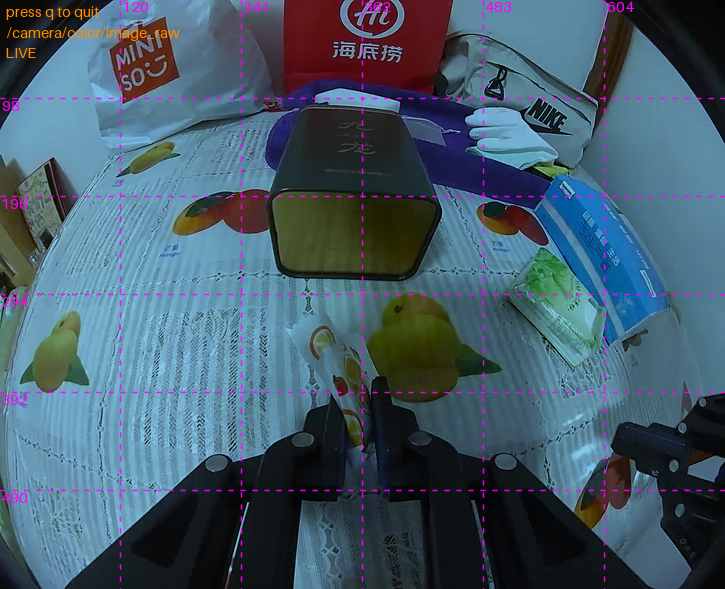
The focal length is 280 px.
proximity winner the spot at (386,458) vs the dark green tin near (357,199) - The spot at (386,458)
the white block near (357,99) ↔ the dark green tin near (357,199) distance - 20.7 cm
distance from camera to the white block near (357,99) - 22.6 cm
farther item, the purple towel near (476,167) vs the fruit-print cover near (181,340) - The purple towel
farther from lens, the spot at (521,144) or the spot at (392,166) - The spot at (521,144)
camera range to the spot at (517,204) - 23.6 cm
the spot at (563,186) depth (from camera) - 18.6 cm
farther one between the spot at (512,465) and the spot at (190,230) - The spot at (190,230)
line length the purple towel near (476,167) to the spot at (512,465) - 23.6 cm
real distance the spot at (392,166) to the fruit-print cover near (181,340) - 14.1 cm
